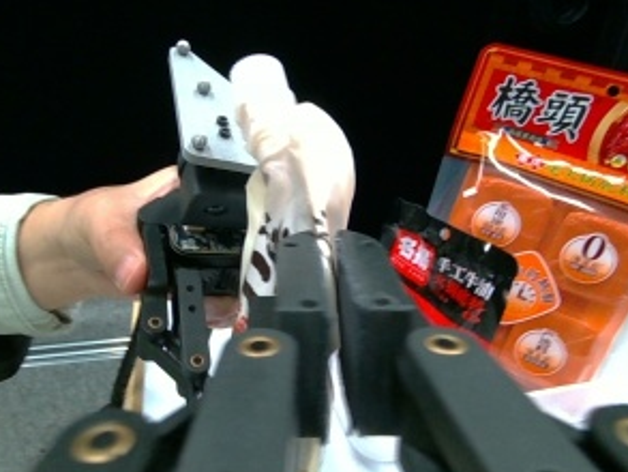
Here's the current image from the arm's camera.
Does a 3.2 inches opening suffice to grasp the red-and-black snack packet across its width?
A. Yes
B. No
A
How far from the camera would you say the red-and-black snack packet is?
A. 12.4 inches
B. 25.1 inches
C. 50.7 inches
A
